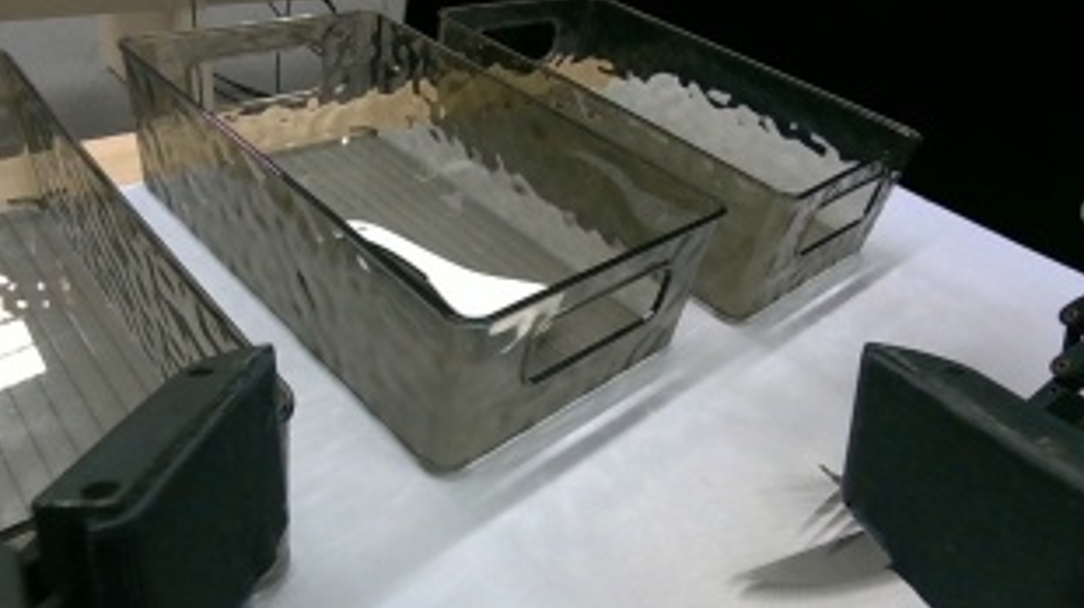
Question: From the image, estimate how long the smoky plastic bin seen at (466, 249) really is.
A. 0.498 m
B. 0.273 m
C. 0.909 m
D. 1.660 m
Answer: B

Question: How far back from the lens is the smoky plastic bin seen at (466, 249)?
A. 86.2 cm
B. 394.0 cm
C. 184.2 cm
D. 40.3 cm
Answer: D

